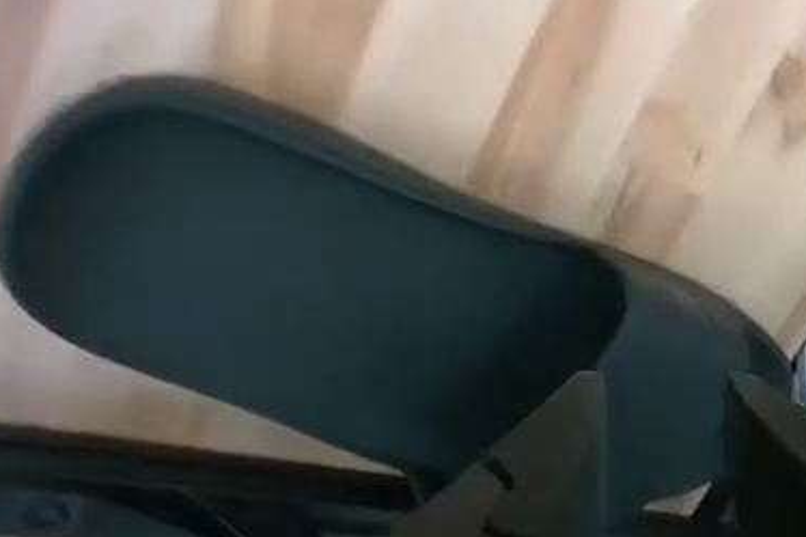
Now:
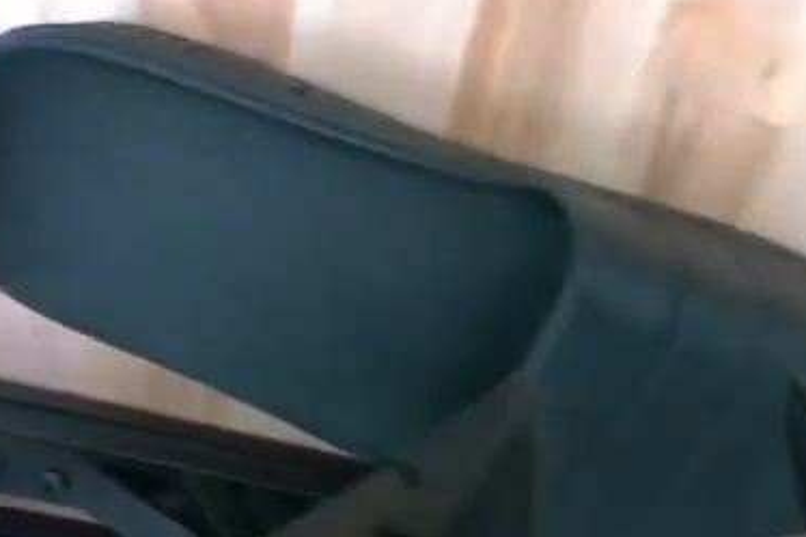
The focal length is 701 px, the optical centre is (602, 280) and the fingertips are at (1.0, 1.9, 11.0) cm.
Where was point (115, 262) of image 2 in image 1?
[173, 297]
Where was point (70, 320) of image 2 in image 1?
[111, 352]
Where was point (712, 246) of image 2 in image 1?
[680, 288]
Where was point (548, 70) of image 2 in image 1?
[549, 146]
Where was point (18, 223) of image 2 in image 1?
[86, 261]
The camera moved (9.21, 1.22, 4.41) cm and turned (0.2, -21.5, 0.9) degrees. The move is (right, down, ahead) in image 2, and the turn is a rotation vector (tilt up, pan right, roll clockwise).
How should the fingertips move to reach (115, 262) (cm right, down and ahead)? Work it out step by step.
Match in image 1: (173, 297)
Lens distortion: small
With the camera's turn undone = (173, 297) rotated by (-0.2, 21.5, -0.9) degrees = (479, 301)
Shift in x = 479 - 115 = 364 px
Pixels from centre = 479 - 602 = -123 px
Depth = (focal length × move right - pixels from centre × move ahead) / shift = (701 × 9.21 - (-123) × 4.41) / 364 = (6456.21 - (-542.43)) / 364 = 6998.64 / 364 = 19.2 cm
Right of the camera ≈ -13.5 cm
Down from the camera ≈ -0.5 cm
From the fingertips = (right, down, depth) - fingertips = (-13.5, -0.5, 19.2) - (1.0, 1.9, 11.0) = (-14.5, -2.4, 8.2) cm
Is that point where the fingertips would close? no
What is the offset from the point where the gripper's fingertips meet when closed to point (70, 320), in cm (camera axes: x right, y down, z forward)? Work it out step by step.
Match in image 1: (111, 352)
Lens distortion: small
With the camera's turn undone = (111, 352) rotated by (-0.2, 21.5, -0.9) degrees = (434, 348)
Shift in x = 434 - 70 = 364 px
Pixels from centre = 434 - 602 = -168 px
Depth = (focal length × move right - pixels from centre × move ahead) / shift = (701 × 9.21 - (-168) × 4.41) / 364 = (6456.21 - (-740.88)) / 364 = 7197.09 / 364 = 19.8 cm
Right of the camera ≈ -15.3 cm
Down from the camera ≈ 1.1 cm
From the fingertips = (right, down, depth) - fingertips = (-15.3, 1.1, 19.8) - (1.0, 1.9, 11.0) = (-16.3, -0.8, 8.8) cm
Is that point where the fingertips would close? no
